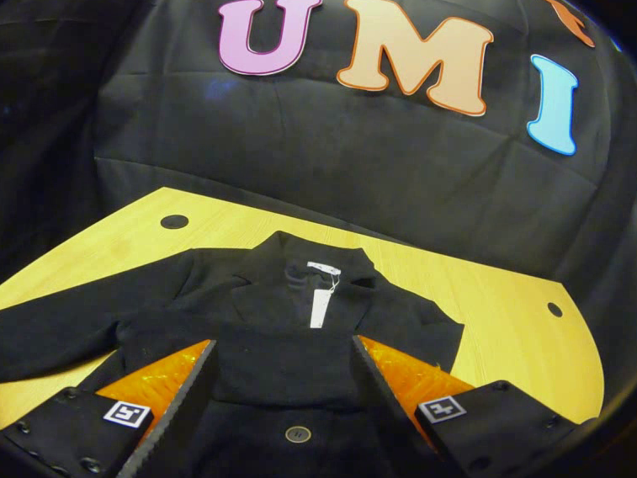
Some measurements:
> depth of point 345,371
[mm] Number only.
242
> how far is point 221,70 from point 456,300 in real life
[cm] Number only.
81.0
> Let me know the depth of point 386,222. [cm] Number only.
68.3
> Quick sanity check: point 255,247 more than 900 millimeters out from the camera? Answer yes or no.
No
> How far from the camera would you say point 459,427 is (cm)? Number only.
5.6
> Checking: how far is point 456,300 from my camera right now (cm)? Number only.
41.5
